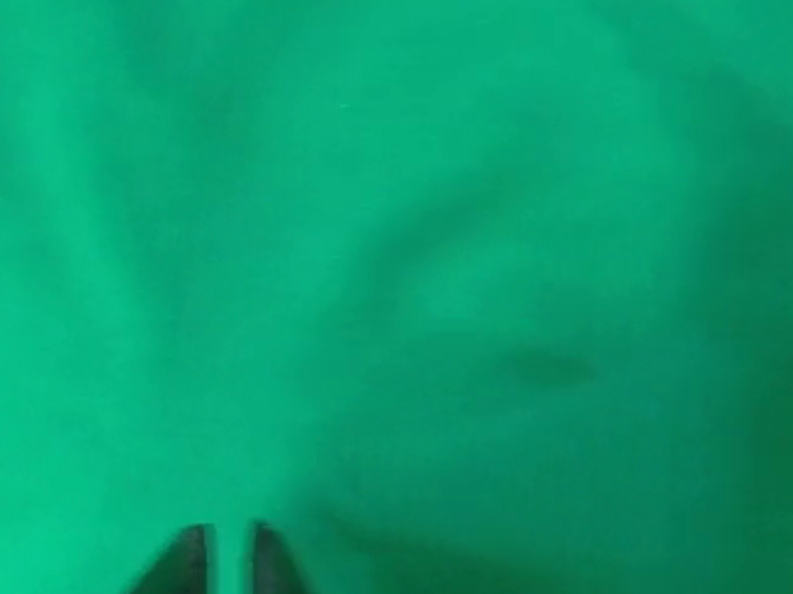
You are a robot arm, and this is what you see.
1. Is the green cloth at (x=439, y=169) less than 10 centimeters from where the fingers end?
Yep.
